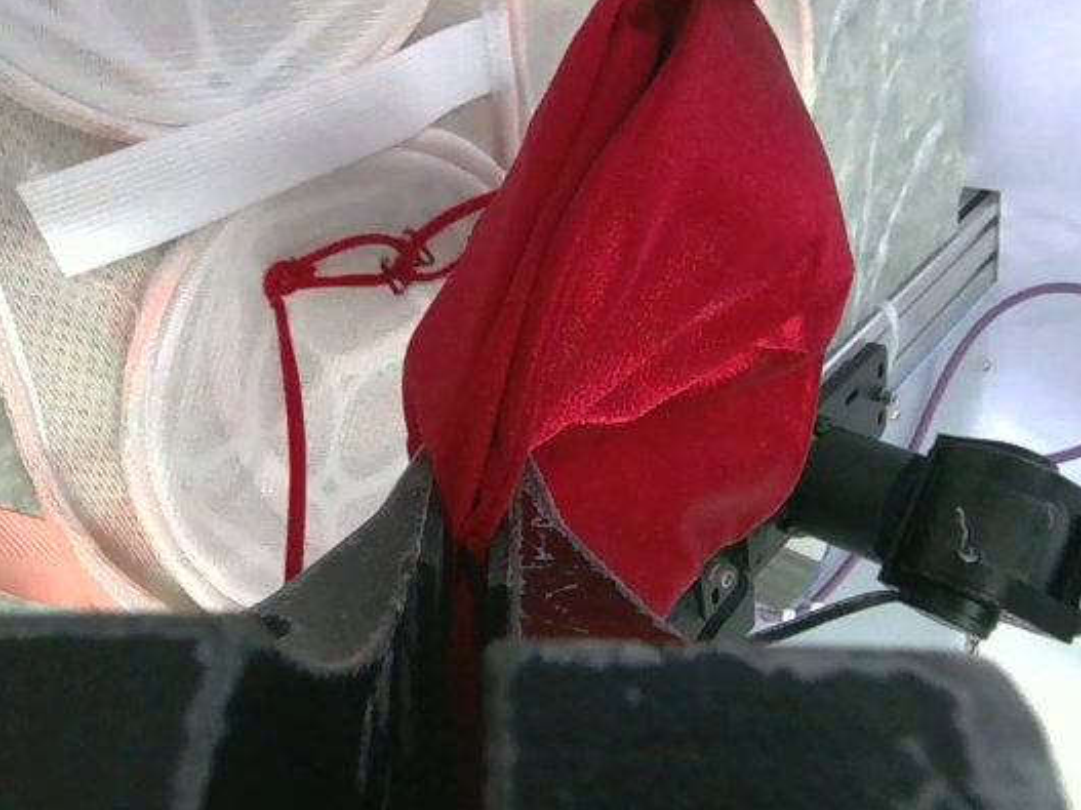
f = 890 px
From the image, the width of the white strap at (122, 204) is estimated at two centimetres.
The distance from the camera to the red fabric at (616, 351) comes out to thirteen centimetres.
